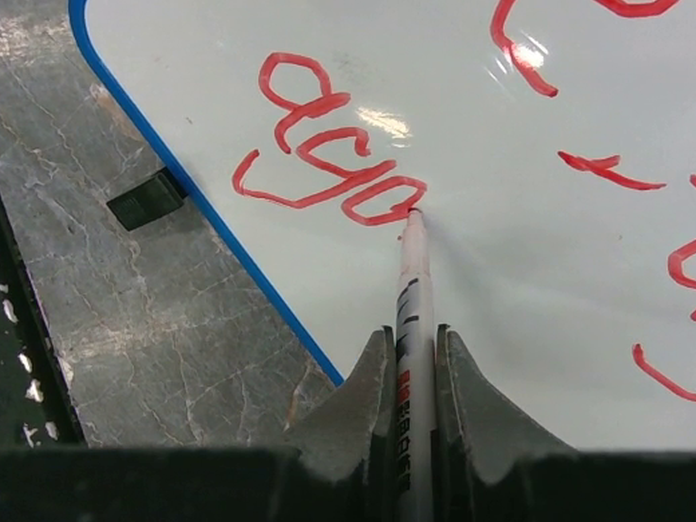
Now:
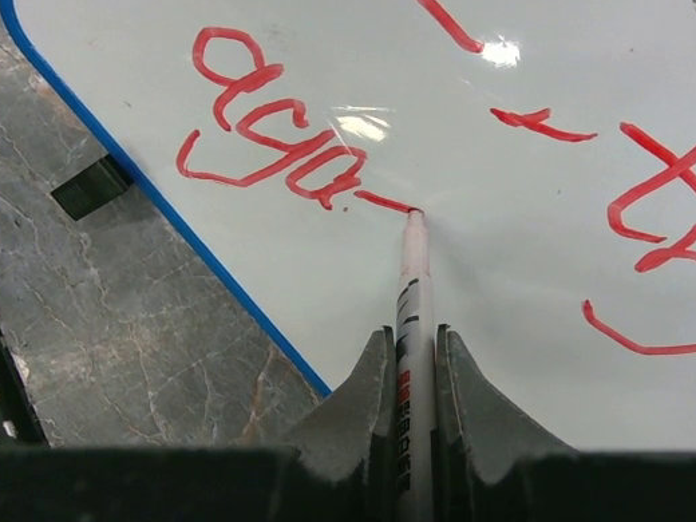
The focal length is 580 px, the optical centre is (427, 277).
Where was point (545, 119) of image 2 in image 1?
[613, 166]
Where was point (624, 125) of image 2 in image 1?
[694, 177]
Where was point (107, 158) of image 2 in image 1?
[164, 171]
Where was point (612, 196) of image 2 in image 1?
[675, 245]
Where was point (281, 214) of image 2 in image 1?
[334, 237]
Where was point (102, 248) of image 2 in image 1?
[150, 257]
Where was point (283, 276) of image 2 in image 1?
[329, 297]
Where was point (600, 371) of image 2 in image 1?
[644, 413]
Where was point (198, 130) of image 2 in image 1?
[258, 150]
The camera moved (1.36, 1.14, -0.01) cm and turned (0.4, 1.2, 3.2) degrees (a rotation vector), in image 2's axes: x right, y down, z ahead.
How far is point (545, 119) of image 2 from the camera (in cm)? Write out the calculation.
Same point in image 1: (613, 166)
Lens distortion: small
Corrected for the turn = (613, 166) rotated by (-0.4, -1.2, -3.2) degrees = (593, 161)
Parallax in x = 593 - 545 = 48 px
Pixels from centre = 593 - 427 = 166 px
Depth = (focal length × move right - pixels from centre × move ahead) / parallax = (580 × 1.36 - 166 × (-0.01)) / 48 = (788.8 - (-1.66)) / 48 = 790.46 / 48 = 16.5 cm
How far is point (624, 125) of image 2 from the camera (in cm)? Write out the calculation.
Same point in image 1: (694, 177)
Lens distortion: small
Corrected for the turn = (694, 177) rotated by (-0.4, -1.2, -3.2) degrees = (673, 168)
Parallax in x = 673 - 624 = 49 px
Pixels from centre = 673 - 427 = 246 px
Depth = (focal length × move right - pixels from centre × move ahead) / parallax = (580 × 1.36 - 246 × (-0.01)) / 49 = (788.8 - (-2.46)) / 49 = 791.26 / 49 = 16.1 cm
